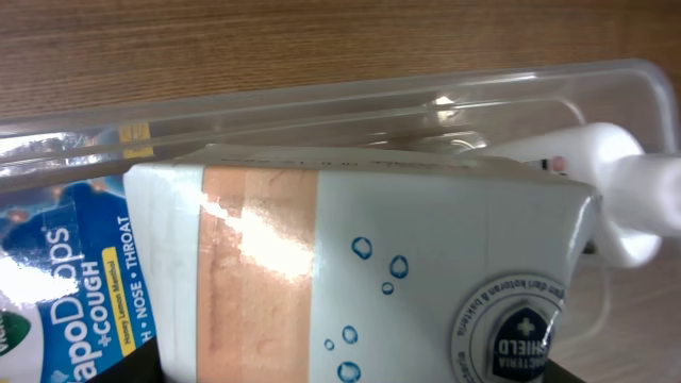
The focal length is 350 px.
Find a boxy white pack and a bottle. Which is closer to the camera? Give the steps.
Boxy white pack: at (351, 265), depth ~ 6.1 cm
Bottle: at (592, 152), depth ~ 13.4 cm
Depths: 6.1 < 13.4
Closer to the camera: boxy white pack
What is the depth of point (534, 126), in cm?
24.4
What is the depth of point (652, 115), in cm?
27.6
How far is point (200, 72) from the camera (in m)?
0.188
